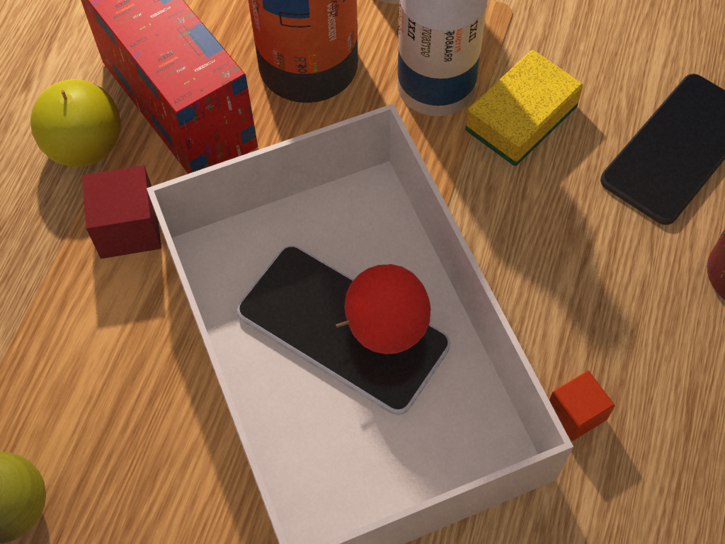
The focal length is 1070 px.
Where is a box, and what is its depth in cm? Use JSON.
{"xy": [176, 78], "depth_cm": 81.6}
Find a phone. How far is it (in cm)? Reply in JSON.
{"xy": [309, 331], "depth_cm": 81.3}
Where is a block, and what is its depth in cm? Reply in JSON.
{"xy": [581, 405], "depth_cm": 76.3}
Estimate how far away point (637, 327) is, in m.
0.83
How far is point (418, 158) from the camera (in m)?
0.81
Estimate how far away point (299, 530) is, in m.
0.75
